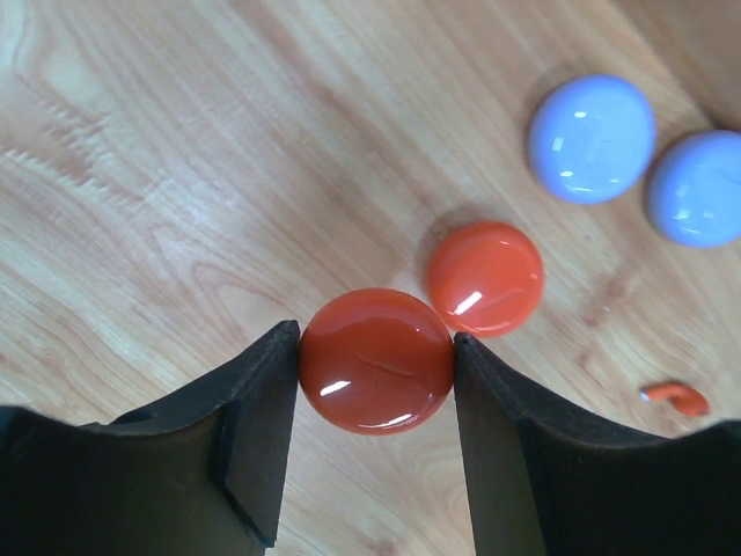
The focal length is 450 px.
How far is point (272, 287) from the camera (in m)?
0.19
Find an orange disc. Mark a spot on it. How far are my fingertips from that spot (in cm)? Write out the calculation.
Where the fingertips would meet: pixel (375, 338), depth ≈ 14.9 cm
Orange disc: pixel (376, 348), depth ≈ 12.8 cm
Ahead = object depth - fingertip depth = 12.8 - 14.9 = -2.1 cm
Right of the fingertips ≈ 0.1 cm
Down from the fingertips ≈ 0.0 cm
Straight-line distance = √(ahead² + right² + down²) = √((-2.1)² + 0.1² + 0.0²) = 2.1 cm
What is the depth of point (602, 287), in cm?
21.2
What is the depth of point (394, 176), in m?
0.18
